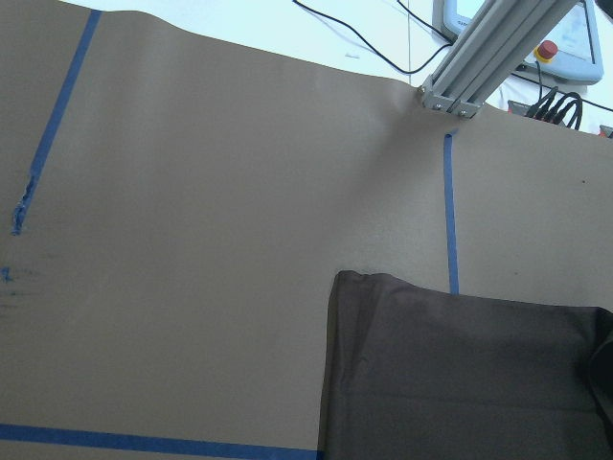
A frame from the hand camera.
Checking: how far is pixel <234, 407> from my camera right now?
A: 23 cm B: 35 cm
B
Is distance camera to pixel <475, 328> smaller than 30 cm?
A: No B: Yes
A
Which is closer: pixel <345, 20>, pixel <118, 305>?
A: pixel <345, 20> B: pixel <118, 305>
B
